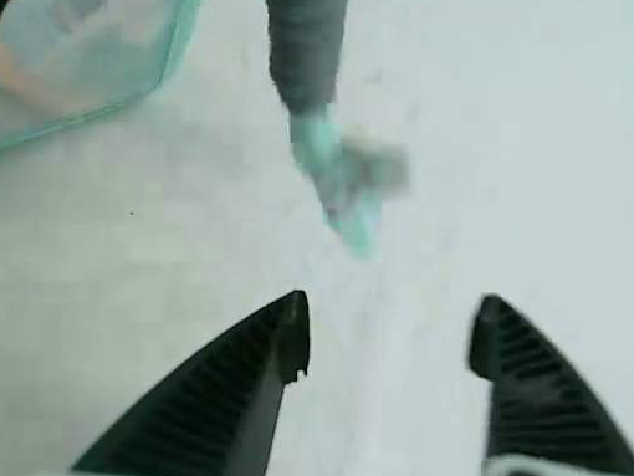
The camera sees the spot at 449,88 at a depth of 33 cm.
The estimated depth of the spot at 419,282 from the camera is 30 cm.
The real-world distance between the spot at 16,172 and the spot at 377,75 is approximately 19 cm.
Looking at the spot at 566,57 and the spot at 281,270, the camera sits closer to the spot at 281,270.
The spot at 405,399 has a depth from the camera of 29 cm.
In camera coordinates, the spot at 16,172 has a depth of 27 cm.
Looking through the camera, the spot at 377,75 is about 32 cm away.
Straight-line distance, the spot at 449,88 to the spot at 566,57: 9 cm.
